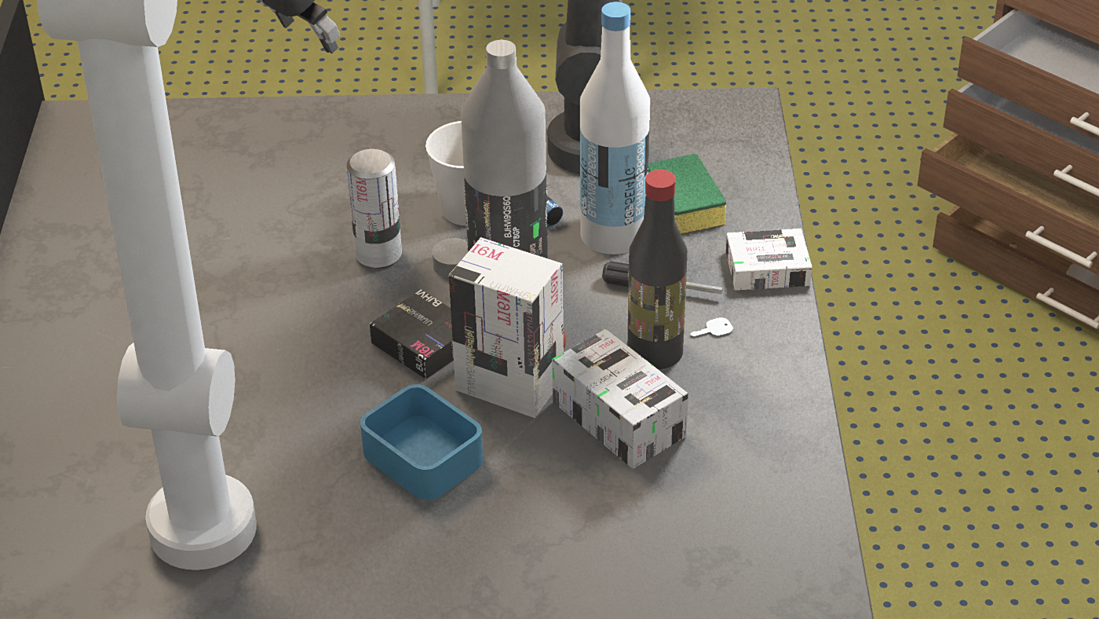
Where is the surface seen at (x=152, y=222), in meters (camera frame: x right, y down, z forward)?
(-0.331, -0.072, 1.641)

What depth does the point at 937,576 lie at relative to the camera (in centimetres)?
309.3

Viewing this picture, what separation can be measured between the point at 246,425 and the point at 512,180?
1.229 ft

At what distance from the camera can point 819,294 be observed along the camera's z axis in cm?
361.1

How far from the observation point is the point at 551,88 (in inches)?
162.33

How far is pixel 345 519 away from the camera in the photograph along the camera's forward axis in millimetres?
1933

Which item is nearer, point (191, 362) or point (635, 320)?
point (191, 362)

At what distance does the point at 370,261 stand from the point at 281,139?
28.3cm

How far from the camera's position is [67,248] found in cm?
225.8

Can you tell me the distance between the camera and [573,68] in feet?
7.41

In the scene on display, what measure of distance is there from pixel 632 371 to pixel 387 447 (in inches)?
10.25

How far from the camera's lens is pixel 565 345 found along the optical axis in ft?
6.88

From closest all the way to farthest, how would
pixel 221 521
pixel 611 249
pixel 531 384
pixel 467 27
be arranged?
1. pixel 221 521
2. pixel 531 384
3. pixel 611 249
4. pixel 467 27

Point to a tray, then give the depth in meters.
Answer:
(421,441), 2.009 meters

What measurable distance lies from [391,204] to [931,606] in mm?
1298

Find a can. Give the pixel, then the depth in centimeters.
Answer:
(374,208), 216.3 centimeters

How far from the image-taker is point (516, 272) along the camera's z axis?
196.6 centimetres

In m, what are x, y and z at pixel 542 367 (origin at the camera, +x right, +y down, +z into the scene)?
(-0.007, 0.059, 2.014)

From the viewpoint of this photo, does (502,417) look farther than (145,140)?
Yes
